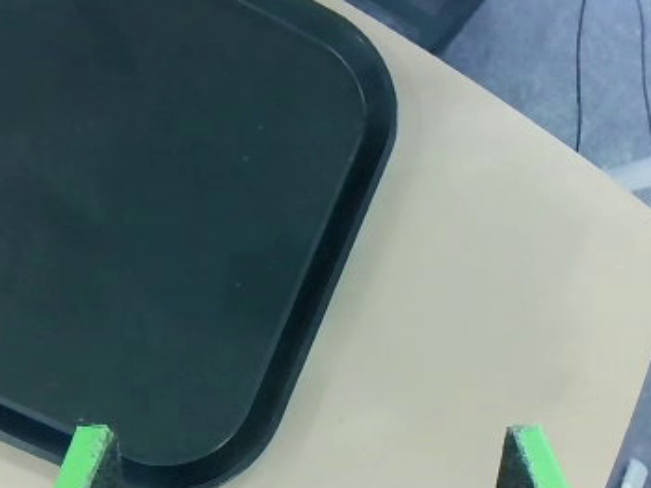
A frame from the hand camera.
nearest pick (the surface at [605, 122], the surface at [23, 311]):
The surface at [23, 311]
the surface at [291, 101] camera range:
35.4 cm
the surface at [454, 53] behind the surface at [637, 336] (depth):
99.1 cm
shallower of the surface at [478, 112] and the surface at [60, 108]:
The surface at [60, 108]
the surface at [23, 311] ↔ the surface at [454, 53] distance:
126.3 cm
